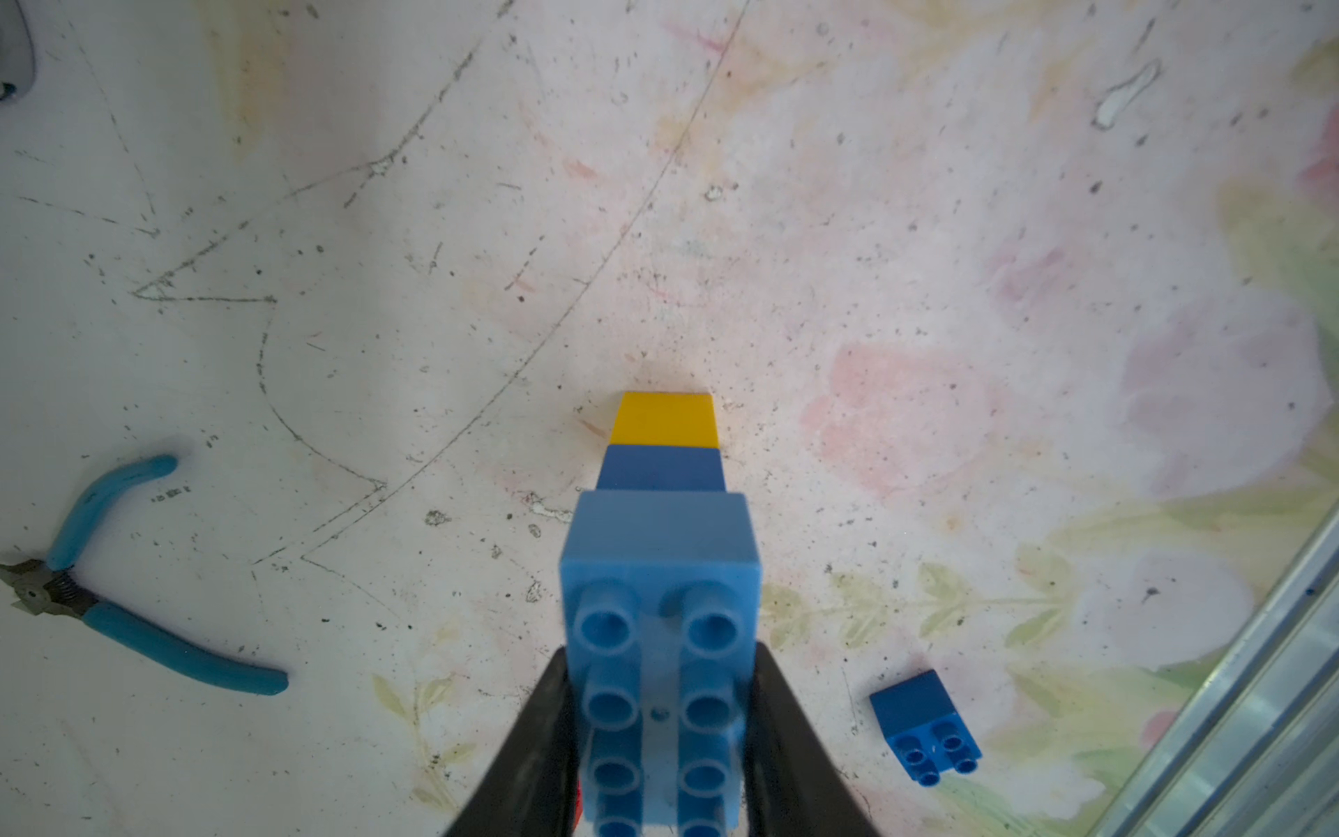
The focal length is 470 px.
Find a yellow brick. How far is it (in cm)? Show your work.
Position in the image: (671, 420)
Opposite edges: (617, 417), (714, 421)
Apparent size = √((714 - 617)² + (421 - 417)²) = 97 px
True size ≈ 3.1 cm
Depth = focal length · true size / apparent size = 470 · 3.1 / 97 = 15.0 cm
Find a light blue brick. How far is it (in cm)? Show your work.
Position in the image: (662, 570)
Opposite edges: (568, 663), (752, 663)
Apparent size = 752 - 568 = 184 px
True size ≈ 3.0 cm
Depth = focal length · true size / apparent size = 470 · 3.0 / 184 = 7.7 cm
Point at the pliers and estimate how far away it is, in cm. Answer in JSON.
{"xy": [155, 643], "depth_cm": 21.3}
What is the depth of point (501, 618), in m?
0.209
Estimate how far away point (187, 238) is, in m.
0.154
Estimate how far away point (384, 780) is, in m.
0.254
